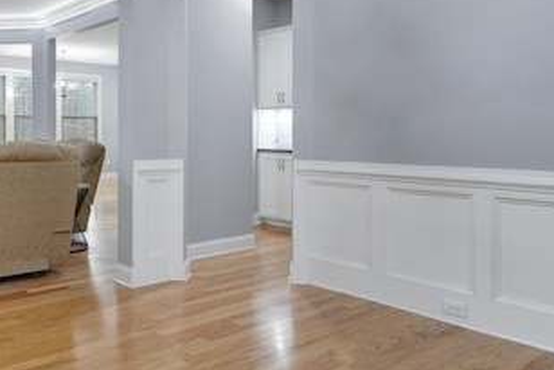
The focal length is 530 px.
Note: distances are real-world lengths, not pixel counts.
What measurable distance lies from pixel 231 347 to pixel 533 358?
4.77 feet

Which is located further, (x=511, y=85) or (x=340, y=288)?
(x=340, y=288)

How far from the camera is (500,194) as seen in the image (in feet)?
9.97

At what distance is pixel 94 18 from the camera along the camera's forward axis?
605cm

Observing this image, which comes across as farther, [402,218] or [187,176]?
[187,176]

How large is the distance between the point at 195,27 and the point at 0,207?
213 centimetres

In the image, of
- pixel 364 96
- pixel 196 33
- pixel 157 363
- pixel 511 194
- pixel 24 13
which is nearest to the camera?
pixel 157 363

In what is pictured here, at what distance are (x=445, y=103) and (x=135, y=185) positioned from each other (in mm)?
2099

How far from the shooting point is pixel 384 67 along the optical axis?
345 centimetres

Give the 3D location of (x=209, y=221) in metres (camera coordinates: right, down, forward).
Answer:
(-0.61, 0.31, 4.70)

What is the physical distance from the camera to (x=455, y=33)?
123 inches

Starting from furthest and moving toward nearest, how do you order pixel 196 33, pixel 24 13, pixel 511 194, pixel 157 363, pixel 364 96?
pixel 24 13 → pixel 196 33 → pixel 364 96 → pixel 511 194 → pixel 157 363

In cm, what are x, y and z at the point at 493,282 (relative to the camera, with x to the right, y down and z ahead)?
(114, 51, 310)

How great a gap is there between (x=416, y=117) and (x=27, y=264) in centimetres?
291

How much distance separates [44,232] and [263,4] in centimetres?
368

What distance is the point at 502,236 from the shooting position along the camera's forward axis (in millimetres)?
3062

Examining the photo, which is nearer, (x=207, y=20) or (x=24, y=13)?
(x=207, y=20)

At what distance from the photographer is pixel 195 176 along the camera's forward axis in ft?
15.0

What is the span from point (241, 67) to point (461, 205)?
95.4 inches

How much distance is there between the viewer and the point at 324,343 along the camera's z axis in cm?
286

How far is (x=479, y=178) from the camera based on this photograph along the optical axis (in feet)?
10.2

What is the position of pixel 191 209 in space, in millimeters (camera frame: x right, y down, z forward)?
(-754, 197, 4587)

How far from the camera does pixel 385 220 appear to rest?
3544 mm
